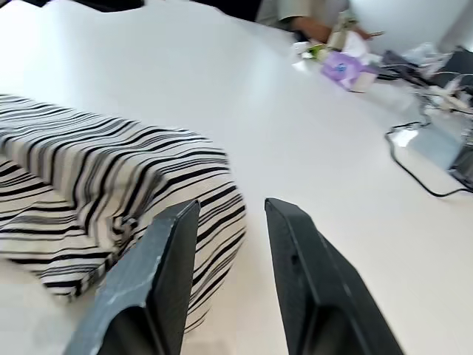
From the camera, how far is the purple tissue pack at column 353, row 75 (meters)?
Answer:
0.634 meters.
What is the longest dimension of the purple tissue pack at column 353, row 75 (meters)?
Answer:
0.151 meters.
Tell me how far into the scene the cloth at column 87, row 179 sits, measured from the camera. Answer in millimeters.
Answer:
158 millimeters.
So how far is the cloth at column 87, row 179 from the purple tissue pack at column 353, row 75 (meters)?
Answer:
0.720 meters.
